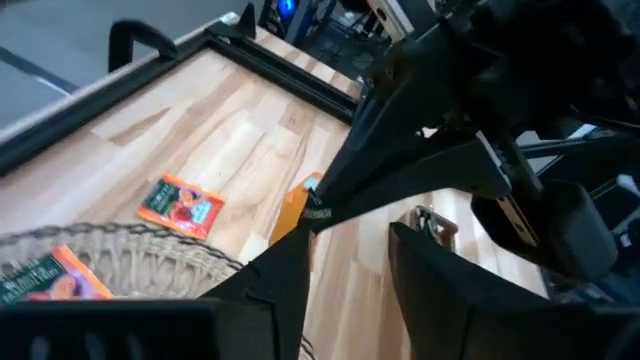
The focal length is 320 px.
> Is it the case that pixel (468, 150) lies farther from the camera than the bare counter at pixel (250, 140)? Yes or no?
No.
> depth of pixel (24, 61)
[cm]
144.8cm.
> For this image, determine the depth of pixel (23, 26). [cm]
158.8cm.
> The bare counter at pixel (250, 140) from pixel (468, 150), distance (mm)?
399mm.
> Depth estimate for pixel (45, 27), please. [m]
1.646m.
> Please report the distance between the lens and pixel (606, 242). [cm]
13.7cm.
